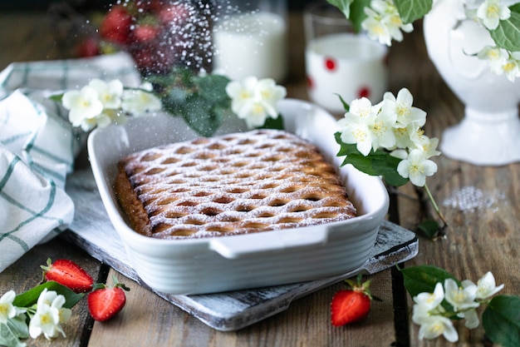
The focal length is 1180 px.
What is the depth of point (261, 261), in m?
0.961
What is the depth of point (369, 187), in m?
1.039
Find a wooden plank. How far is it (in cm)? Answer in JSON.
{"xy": [216, 304], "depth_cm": 97.7}
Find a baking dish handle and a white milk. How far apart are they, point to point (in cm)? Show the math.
Baking dish handle: pixel (267, 242), depth ≈ 93.3 cm
White milk: pixel (345, 70), depth ≈ 140.4 cm
Offset across the image ≈ 20.1 cm
Depth offset = 140.4 − 93.3 = 47.1 cm
Distance = √(offset across the image² + depth offset²) = √(20.1² + 47.1²) = 51.2 cm
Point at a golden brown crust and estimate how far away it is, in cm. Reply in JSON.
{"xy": [230, 186], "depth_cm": 104.5}
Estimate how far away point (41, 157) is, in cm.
116.7
